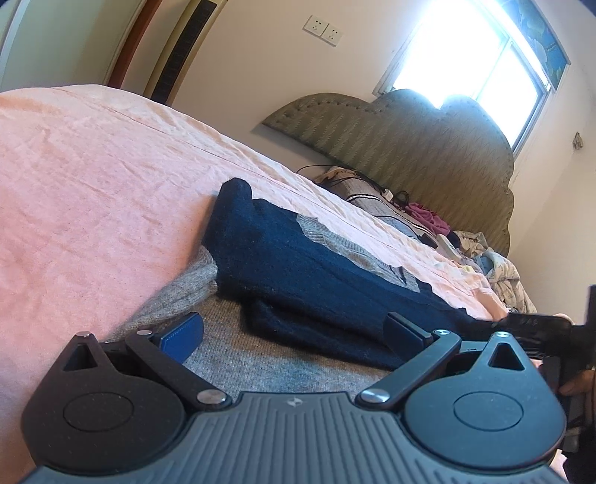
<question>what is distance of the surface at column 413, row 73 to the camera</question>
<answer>That's 109.3 centimeters.</answer>
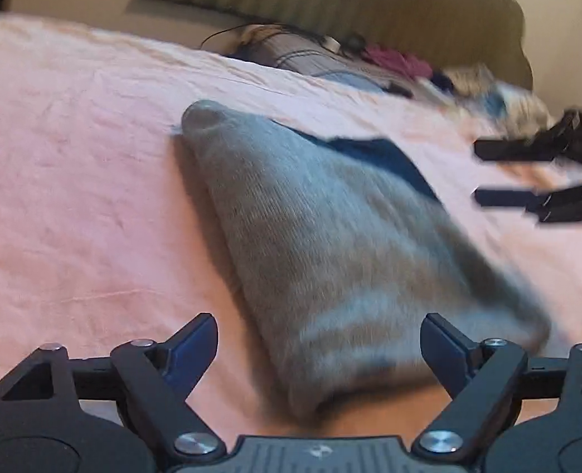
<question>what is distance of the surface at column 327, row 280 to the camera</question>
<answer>That's 19.5 centimeters.</answer>
